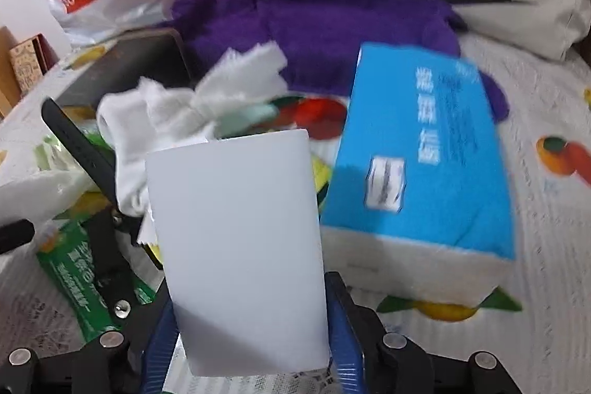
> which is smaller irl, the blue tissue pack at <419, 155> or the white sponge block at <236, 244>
the white sponge block
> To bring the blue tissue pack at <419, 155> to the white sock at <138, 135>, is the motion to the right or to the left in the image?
left
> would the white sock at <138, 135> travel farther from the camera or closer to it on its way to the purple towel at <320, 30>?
farther
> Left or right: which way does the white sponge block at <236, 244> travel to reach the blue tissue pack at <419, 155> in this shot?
right
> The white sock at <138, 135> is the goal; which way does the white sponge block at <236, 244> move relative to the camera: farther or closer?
farther
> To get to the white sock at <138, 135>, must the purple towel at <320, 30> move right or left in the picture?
left
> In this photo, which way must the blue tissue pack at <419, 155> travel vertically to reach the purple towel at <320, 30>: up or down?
up
